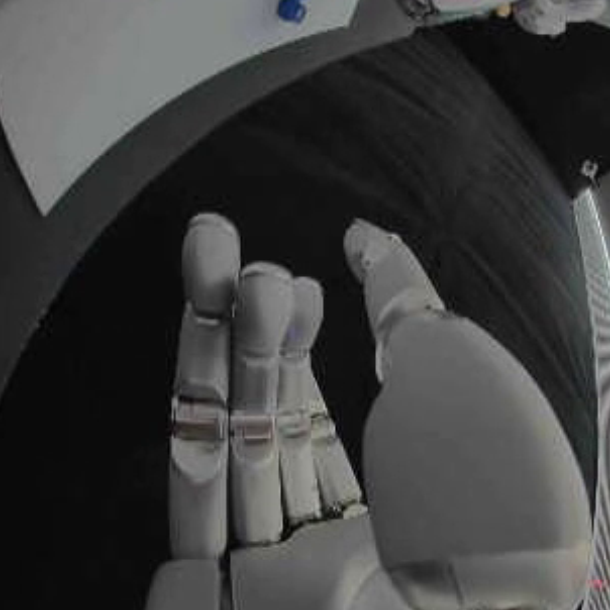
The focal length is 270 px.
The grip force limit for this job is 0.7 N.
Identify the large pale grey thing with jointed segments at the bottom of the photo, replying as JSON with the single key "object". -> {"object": "robotic hand"}
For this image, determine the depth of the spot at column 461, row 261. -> 99.3 cm
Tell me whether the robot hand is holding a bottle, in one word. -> No
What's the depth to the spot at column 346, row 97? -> 105.7 cm
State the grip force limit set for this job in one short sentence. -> The grip force limit is 0.7 N.
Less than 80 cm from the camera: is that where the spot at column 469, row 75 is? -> no
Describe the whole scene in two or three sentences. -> A pale grey robotic hand with jointed fingers and a bulky thumb reaches up from the bottom of the view over a dark, mostly black background. A pale flat surface with a small blue object on it is at the upper left, and some pale, cluttered items sit along the top right edge.
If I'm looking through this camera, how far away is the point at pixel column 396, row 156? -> 104.3 cm
